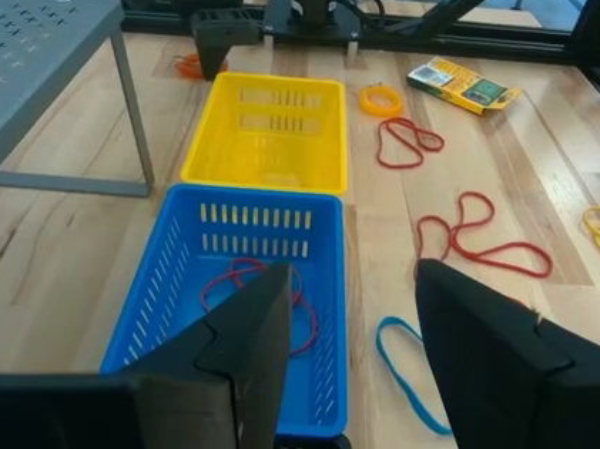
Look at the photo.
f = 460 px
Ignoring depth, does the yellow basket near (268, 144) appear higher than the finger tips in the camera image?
yes
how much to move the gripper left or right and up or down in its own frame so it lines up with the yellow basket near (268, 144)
0.058 meters left; 0.045 meters down
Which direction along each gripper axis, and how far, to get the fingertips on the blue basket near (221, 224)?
0.077 meters left; 0.069 meters down; 0.196 meters forward
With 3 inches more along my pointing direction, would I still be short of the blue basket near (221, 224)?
yes
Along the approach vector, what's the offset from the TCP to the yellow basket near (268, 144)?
0.331 meters
